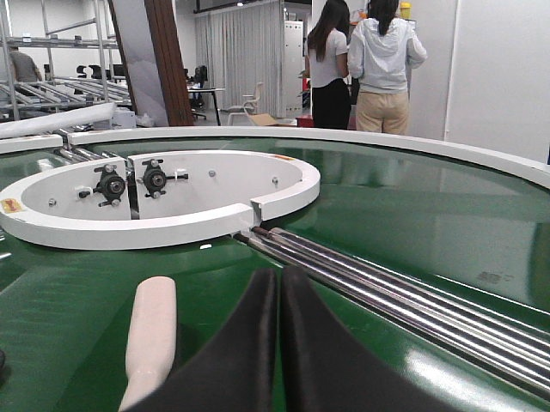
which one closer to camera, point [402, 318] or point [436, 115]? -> Looking at point [402, 318] and point [436, 115], what sits nearer the lens is point [402, 318].
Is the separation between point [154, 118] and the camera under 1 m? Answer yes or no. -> no
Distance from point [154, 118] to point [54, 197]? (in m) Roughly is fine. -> A straight line from point [54, 197] to point [154, 118] would be 1.3 m long.
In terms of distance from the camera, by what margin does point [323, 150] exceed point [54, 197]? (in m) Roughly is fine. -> Depth-wise, point [323, 150] exceeds point [54, 197] by 0.5 m.
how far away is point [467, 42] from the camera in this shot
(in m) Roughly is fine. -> The distance from the camera to point [467, 42] is 3.0 m.
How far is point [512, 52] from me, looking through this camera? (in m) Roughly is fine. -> In this image, the depth of point [512, 52] is roughly 2.8 m.
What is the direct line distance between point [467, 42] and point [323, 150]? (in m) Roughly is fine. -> A straight line from point [467, 42] to point [323, 150] would be 2.2 m long.
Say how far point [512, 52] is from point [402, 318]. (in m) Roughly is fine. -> The distance separating point [512, 52] and point [402, 318] is roughly 3.0 m.
